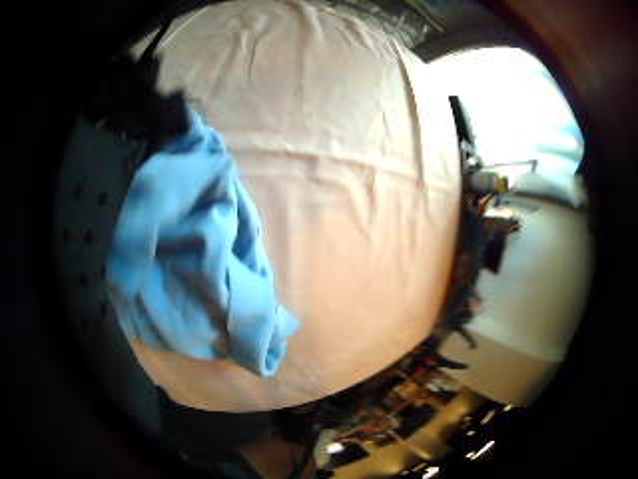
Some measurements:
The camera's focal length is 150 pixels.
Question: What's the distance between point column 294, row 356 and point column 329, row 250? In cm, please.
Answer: 19.9

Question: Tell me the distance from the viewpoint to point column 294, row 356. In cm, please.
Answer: 20.2

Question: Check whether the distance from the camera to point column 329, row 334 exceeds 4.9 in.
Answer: yep

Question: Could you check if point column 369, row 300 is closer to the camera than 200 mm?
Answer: nope

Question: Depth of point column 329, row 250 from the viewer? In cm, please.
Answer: 21.2

